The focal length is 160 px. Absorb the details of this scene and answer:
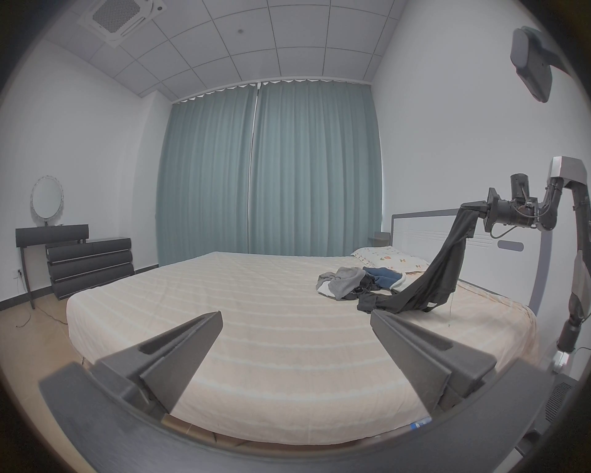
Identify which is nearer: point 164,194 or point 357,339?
point 357,339

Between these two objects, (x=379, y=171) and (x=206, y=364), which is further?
(x=379, y=171)

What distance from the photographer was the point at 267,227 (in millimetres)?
1949

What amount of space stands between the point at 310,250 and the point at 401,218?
107.7cm

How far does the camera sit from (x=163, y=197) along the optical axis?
6.583 feet

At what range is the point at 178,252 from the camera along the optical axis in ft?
6.764

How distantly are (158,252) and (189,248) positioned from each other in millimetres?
704

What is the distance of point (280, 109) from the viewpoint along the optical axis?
1815 mm

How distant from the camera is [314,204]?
1.897 meters

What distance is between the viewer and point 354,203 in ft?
6.169

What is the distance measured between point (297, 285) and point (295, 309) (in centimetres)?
24.4

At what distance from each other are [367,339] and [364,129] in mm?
2334

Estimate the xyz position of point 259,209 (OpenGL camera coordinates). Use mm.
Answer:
(-436, 330, -1937)

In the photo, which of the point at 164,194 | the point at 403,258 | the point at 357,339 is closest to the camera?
the point at 357,339

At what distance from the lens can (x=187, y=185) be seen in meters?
1.968

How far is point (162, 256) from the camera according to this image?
209.1 cm

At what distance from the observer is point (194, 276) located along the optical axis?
84.6cm

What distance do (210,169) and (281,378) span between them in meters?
2.349

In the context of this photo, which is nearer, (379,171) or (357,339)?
(357,339)

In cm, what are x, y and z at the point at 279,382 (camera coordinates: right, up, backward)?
(-3.2, -30.3, -25.8)

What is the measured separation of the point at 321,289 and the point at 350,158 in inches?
69.21

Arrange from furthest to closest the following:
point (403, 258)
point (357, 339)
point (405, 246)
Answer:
1. point (405, 246)
2. point (403, 258)
3. point (357, 339)

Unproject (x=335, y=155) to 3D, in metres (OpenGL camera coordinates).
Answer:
(0.505, 1.017, -1.834)
